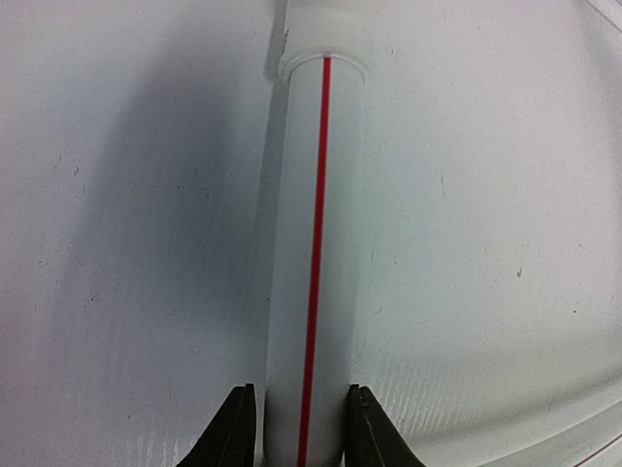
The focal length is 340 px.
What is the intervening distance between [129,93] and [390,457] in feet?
0.484

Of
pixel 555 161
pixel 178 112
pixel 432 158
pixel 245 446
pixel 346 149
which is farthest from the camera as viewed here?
pixel 555 161

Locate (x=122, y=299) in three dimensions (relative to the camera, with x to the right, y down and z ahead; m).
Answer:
(-0.068, 0.024, 0.106)

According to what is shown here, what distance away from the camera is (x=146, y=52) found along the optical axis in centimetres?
11.7

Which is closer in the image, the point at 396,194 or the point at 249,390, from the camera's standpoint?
the point at 249,390

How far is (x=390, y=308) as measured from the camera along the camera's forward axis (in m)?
0.127

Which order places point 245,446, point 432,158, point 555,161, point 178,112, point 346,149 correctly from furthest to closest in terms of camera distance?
1. point 555,161
2. point 432,158
3. point 178,112
4. point 346,149
5. point 245,446

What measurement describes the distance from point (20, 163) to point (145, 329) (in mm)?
88

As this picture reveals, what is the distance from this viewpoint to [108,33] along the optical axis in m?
0.114

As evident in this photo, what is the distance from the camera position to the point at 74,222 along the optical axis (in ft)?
0.344

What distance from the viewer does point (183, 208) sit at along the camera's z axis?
0.377 ft

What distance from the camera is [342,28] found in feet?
0.315

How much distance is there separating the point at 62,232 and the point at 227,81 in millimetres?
88

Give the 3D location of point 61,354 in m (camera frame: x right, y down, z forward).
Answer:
(-0.094, 0.047, 0.098)

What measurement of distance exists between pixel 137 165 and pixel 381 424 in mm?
116

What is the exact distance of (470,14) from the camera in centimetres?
16.0

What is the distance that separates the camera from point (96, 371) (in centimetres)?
10.1

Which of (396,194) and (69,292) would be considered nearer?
(69,292)

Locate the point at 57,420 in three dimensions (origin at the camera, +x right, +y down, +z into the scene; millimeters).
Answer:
(-101, 76, 94)

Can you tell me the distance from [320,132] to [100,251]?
8.8 centimetres

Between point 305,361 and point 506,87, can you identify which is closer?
point 305,361

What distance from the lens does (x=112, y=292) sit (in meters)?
0.106

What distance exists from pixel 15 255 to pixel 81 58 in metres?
0.088
